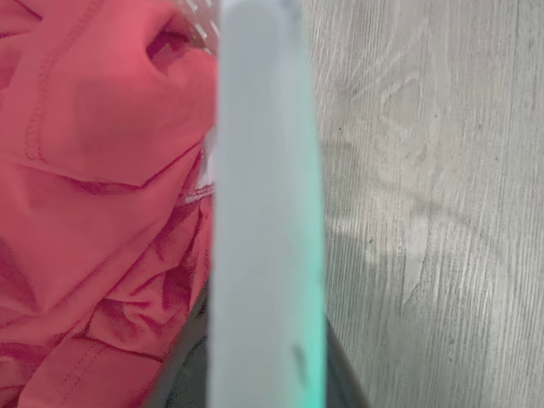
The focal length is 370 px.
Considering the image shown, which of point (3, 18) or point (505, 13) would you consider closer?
point (3, 18)

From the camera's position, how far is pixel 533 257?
27.2 cm

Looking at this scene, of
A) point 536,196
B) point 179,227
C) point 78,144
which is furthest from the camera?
point 536,196

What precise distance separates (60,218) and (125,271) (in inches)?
1.35

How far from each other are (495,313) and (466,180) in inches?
3.85

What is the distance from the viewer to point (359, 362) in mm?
274

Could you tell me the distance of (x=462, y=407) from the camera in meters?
0.270

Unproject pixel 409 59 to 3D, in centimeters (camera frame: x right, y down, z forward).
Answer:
(10.3, -10.9, 28.2)

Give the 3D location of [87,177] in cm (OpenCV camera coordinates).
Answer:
(-7.1, -1.0, 13.8)

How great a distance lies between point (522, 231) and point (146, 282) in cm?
26.2

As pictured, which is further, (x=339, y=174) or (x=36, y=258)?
(x=339, y=174)

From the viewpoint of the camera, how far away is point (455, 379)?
0.271 m

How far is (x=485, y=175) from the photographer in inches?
10.88

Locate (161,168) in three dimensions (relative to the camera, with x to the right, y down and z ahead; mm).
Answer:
(-44, -14, 144)

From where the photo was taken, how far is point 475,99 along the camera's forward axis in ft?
0.916

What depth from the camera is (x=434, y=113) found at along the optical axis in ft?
0.918

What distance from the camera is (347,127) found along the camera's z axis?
281mm

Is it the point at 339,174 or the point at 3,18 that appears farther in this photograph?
the point at 339,174

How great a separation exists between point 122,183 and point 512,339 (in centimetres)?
28.4

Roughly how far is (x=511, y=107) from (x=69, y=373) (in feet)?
1.066

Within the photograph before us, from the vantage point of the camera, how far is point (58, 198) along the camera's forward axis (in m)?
0.144

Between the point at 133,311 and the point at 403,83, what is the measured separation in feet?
0.799

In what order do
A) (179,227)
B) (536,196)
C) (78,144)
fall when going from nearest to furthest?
(78,144) < (179,227) < (536,196)
